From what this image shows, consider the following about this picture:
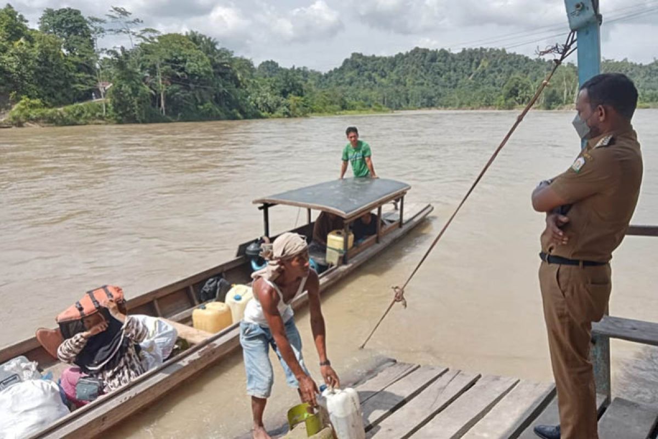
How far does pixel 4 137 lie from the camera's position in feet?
95.5

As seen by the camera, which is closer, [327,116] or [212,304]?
[212,304]

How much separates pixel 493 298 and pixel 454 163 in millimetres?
13774

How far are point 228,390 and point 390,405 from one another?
2026mm

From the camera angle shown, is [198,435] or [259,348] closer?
[259,348]

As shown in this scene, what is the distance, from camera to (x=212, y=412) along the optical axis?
4.40 meters

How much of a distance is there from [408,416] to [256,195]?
11.9 meters

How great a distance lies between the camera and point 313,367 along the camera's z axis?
16.8ft

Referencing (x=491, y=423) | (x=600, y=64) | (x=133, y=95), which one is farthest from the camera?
(x=133, y=95)

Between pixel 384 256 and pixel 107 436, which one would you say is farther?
pixel 384 256

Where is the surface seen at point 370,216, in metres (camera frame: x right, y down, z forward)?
(0.71, -0.05, 8.16)

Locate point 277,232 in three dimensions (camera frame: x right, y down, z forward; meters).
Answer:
(-1.09, 0.29, 10.31)

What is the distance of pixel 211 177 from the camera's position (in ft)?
56.9

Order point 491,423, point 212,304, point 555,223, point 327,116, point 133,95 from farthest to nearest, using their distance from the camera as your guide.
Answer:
point 327,116 → point 133,95 → point 212,304 → point 491,423 → point 555,223

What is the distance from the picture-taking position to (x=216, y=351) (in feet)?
14.7

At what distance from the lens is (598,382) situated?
282 centimetres

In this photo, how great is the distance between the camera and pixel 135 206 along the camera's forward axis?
13.2 metres

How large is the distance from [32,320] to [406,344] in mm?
5114

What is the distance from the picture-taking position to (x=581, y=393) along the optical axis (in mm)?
2174

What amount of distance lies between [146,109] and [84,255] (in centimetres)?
3823

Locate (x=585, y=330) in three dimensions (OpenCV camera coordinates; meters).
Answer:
(1.12, 0.48, 2.11)

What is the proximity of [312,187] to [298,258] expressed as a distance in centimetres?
494

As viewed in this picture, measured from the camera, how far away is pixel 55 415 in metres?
3.34
